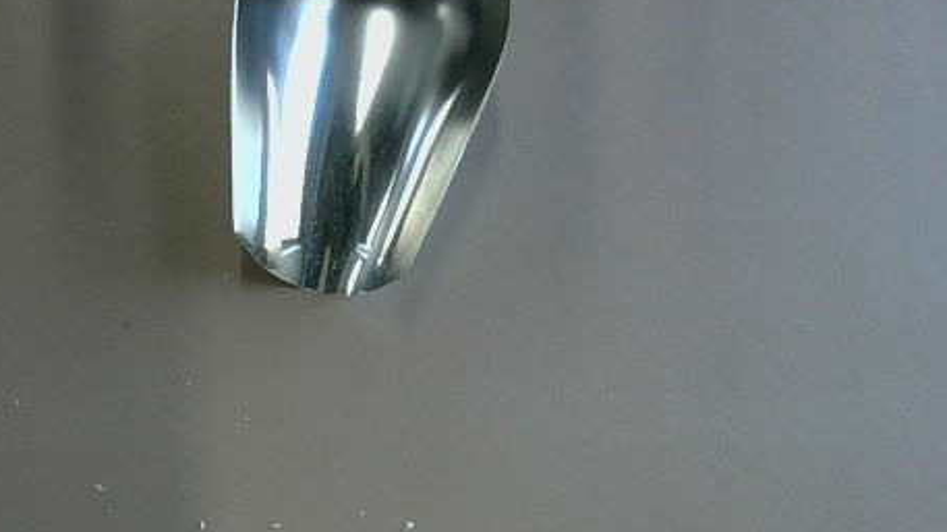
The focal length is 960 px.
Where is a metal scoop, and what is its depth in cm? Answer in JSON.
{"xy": [371, 7], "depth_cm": 34.9}
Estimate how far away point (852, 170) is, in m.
0.37
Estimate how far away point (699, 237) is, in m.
0.37
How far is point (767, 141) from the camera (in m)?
0.37
